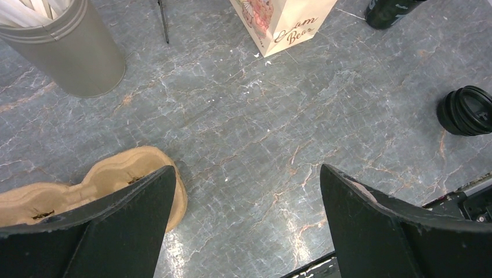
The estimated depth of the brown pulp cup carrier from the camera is 27.6 cm.
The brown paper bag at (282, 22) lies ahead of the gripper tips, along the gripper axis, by 29.4 cm.
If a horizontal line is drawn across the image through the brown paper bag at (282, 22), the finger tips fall below it.
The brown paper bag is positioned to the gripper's right.
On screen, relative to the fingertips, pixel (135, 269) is lower.
